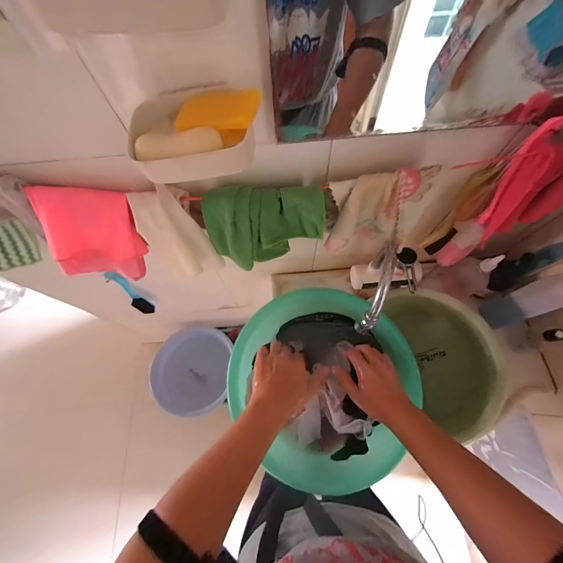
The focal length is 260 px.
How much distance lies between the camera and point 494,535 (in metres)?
0.29

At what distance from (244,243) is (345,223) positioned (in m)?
0.16

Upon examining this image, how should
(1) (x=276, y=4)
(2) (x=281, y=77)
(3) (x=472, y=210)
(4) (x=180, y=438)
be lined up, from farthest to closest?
(4) (x=180, y=438)
(2) (x=281, y=77)
(1) (x=276, y=4)
(3) (x=472, y=210)

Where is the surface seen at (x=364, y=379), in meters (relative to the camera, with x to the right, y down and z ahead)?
(0.140, 0.165, 0.438)

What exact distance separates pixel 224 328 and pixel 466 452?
845 millimetres

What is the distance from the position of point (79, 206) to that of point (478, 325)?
707mm

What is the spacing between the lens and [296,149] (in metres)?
0.34

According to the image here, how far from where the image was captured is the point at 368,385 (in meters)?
0.43

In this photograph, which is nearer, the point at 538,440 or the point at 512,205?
the point at 512,205

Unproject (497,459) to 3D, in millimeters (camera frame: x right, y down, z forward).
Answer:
(617, 507, 738)

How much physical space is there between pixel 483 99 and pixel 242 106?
29.45 inches

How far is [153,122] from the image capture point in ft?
0.89

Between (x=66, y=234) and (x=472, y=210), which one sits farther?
(x=472, y=210)

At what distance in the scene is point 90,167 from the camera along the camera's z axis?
0.37 m

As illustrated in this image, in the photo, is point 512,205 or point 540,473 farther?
point 540,473

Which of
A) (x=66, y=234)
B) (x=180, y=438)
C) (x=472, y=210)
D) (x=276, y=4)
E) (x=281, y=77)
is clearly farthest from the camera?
(x=180, y=438)

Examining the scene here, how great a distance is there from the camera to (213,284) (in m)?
0.89

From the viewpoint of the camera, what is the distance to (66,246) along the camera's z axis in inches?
14.71

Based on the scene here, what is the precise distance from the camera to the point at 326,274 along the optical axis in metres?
0.69

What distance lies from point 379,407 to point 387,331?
0.534 feet

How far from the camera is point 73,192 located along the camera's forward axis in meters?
0.35

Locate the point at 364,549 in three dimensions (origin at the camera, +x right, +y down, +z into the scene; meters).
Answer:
(0.106, 0.340, 0.327)

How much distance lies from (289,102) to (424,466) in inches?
33.81
